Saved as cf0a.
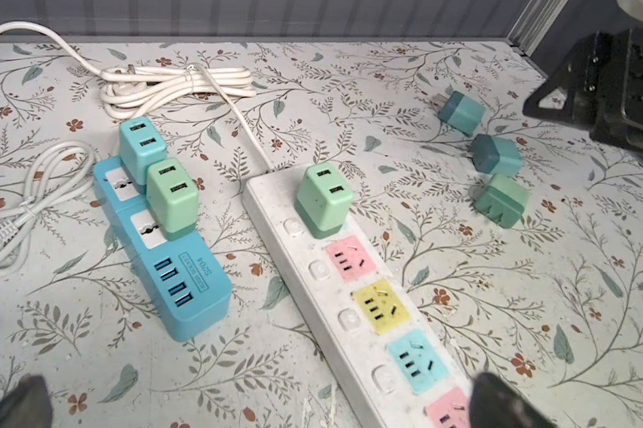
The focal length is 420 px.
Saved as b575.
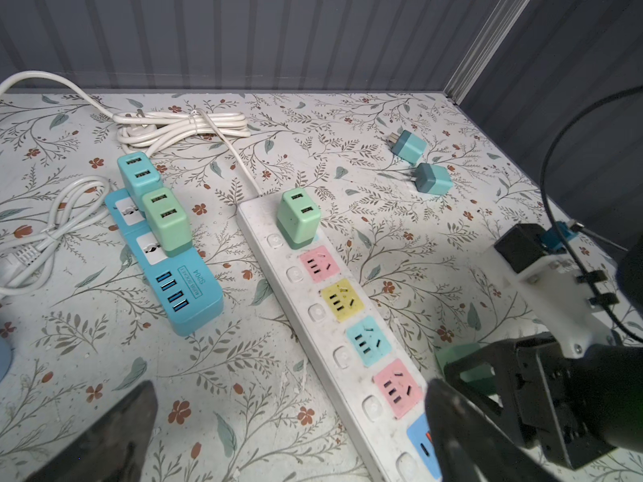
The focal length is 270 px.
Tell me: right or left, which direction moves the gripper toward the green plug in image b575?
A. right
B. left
B
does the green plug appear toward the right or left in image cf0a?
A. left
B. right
A
